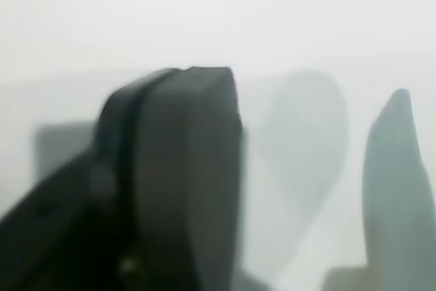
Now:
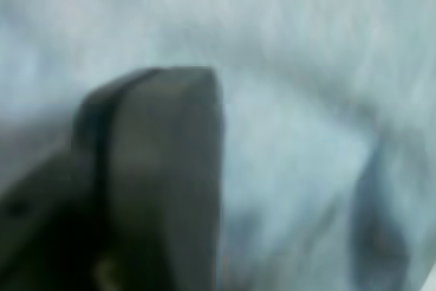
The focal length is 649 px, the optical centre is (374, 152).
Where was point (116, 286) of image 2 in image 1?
on the gripper
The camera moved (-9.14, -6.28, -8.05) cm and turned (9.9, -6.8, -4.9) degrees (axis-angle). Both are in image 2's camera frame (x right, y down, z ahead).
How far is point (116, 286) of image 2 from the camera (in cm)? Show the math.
Same point in image 1: it moves with the camera, so can't triangulate
Depth by eye ~ 8.7 cm
